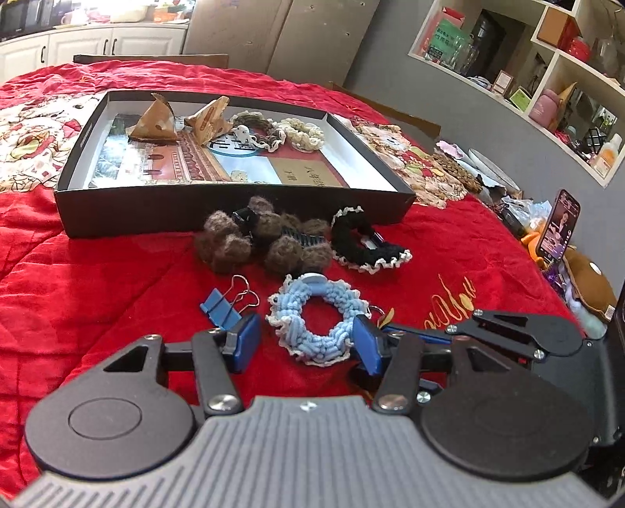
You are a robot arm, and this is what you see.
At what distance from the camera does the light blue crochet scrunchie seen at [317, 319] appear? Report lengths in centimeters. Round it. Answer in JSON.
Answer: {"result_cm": 18}
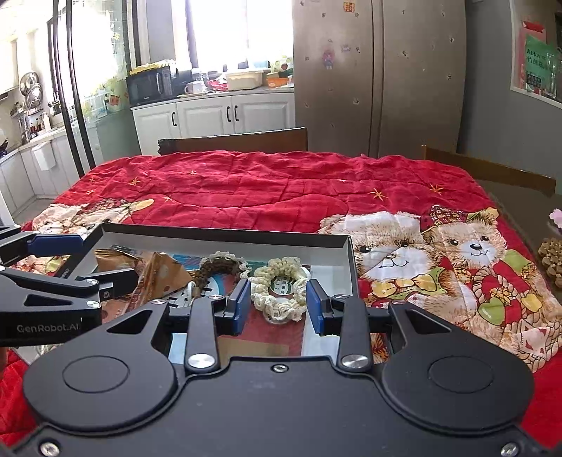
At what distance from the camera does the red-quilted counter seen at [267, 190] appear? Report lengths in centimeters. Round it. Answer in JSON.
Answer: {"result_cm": 42}
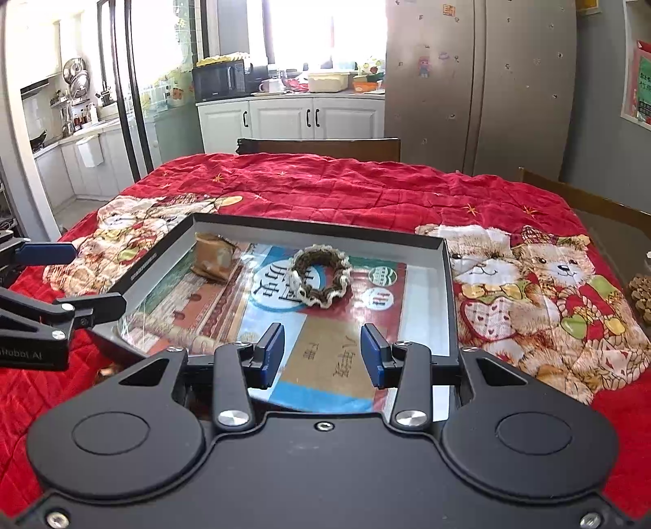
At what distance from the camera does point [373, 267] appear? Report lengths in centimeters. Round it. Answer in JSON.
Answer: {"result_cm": 32}
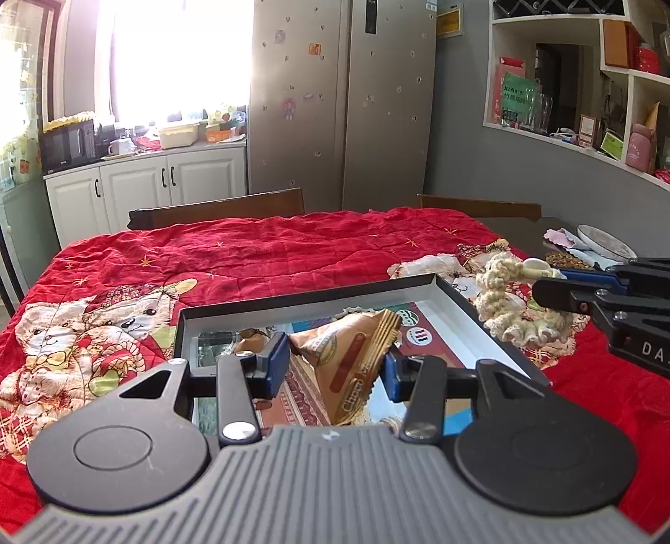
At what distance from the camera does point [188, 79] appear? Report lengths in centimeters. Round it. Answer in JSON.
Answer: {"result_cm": 166}
